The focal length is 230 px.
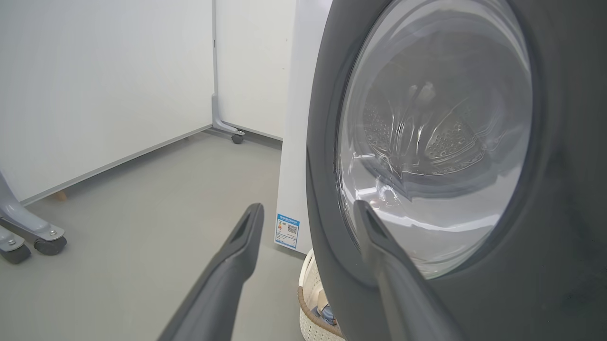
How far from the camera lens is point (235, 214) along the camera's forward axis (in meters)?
0.795

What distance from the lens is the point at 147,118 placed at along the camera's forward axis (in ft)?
2.920

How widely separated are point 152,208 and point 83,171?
25.5cm

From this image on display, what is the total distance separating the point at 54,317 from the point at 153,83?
0.774 meters

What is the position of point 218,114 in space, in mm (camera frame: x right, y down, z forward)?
(-460, -357, 1256)

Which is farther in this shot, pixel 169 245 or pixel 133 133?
pixel 133 133

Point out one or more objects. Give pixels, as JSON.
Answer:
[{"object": "door", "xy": [474, 294]}]

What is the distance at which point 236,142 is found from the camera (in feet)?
4.162

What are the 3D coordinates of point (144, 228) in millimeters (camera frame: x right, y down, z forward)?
(-477, 143, 690)

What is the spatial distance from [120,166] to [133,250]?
499 mm

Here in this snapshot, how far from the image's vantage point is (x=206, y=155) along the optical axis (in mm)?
1118

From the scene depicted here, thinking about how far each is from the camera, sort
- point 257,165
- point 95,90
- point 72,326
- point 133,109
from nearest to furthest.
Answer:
1. point 72,326
2. point 95,90
3. point 133,109
4. point 257,165

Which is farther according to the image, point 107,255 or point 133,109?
point 133,109

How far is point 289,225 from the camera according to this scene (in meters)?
0.627

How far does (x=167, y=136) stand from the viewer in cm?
100.7

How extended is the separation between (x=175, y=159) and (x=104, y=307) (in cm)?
68.5

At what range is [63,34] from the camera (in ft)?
1.877

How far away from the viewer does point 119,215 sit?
2.356ft
